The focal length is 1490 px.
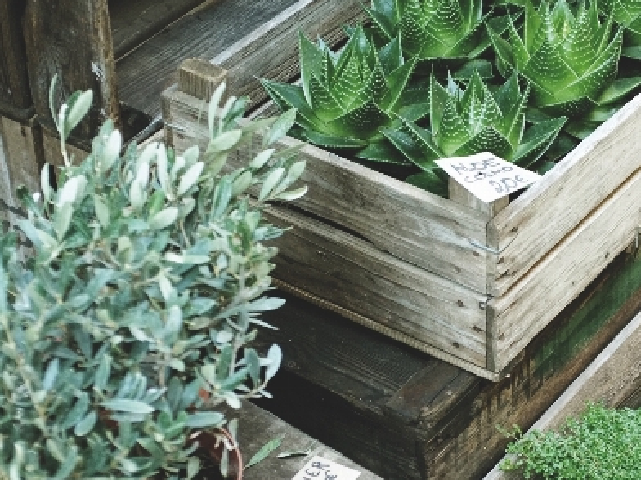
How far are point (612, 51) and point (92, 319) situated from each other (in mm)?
1478

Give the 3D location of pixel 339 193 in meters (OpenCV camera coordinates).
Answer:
(0.04, -0.10, 3.15)

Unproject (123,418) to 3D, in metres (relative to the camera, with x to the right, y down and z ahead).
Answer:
(-0.30, 0.28, 2.34)

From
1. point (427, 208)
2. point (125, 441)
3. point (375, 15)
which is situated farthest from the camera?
point (375, 15)

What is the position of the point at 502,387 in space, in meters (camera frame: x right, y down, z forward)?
(0.41, 0.33, 3.29)

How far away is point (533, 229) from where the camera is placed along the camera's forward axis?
3.04 metres

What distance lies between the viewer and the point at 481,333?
3.08m

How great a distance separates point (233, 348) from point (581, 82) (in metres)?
1.19

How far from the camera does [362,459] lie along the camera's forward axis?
10.7 feet

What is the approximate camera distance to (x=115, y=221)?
2.52 metres

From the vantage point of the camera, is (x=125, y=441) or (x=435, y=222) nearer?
(x=125, y=441)

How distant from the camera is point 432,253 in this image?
3.06 m

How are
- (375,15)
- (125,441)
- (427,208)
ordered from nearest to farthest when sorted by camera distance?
(125,441), (427,208), (375,15)

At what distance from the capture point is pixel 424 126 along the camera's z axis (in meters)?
3.36

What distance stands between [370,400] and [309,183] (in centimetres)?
48

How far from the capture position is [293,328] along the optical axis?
3348mm

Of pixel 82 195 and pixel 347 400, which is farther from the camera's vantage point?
pixel 347 400

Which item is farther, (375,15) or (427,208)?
(375,15)

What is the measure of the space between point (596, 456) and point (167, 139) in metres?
1.19

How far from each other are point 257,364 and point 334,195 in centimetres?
61

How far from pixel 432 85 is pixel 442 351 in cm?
58

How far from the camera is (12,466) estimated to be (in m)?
2.17

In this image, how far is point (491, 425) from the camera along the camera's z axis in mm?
3305
